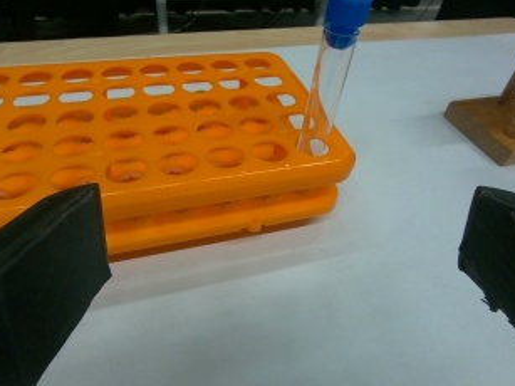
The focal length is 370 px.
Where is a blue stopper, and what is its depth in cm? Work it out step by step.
Location: (341, 37)
Endpoints: (327, 12), (364, 22)
Size in pixels = √((364 − 327)² + (22 − 12)²) = 38 px
Real size ≈ 1.5 cm
Depth = focal length × real size / size in pixels = 370 × 1.5 / 38 = 14.6 cm
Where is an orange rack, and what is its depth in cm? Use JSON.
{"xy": [173, 130], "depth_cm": 18.9}
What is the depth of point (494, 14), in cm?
119.1
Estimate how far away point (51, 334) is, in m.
0.067
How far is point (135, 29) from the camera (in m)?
1.872
